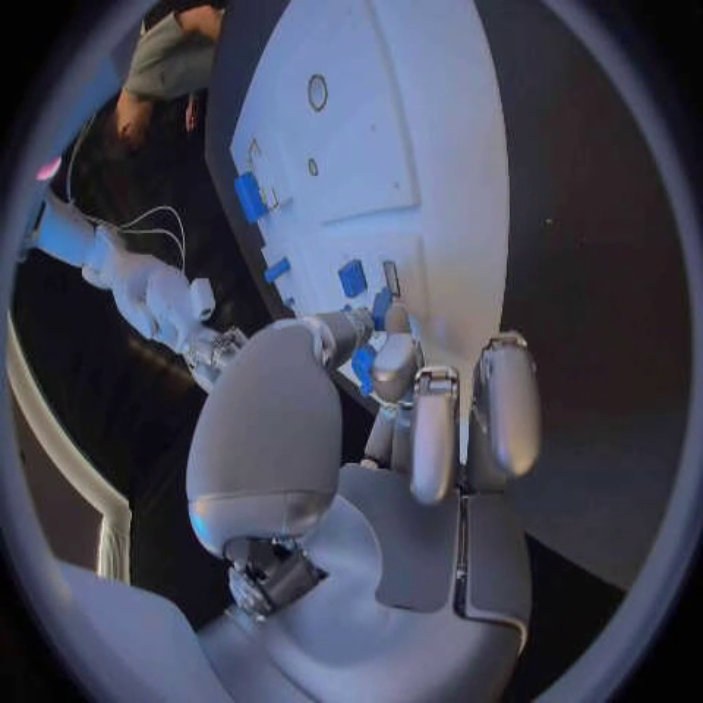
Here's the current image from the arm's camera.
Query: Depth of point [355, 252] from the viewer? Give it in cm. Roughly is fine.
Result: 17 centimetres, roughly.
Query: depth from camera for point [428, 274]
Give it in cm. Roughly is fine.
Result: It's 13 centimetres away.
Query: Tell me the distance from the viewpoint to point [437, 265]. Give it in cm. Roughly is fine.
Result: 12 centimetres, roughly.
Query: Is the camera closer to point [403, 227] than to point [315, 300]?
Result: Yes.
